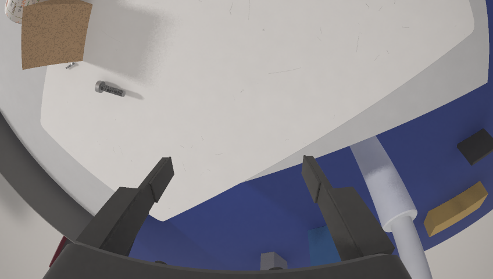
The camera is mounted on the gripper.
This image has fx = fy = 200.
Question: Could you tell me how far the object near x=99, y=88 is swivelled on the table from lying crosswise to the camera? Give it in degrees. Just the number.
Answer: 19

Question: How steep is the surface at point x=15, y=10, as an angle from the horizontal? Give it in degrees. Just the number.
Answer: 31

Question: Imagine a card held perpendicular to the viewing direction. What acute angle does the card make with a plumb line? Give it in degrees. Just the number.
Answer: 52

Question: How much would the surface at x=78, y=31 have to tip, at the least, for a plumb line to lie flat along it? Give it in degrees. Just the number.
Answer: 35

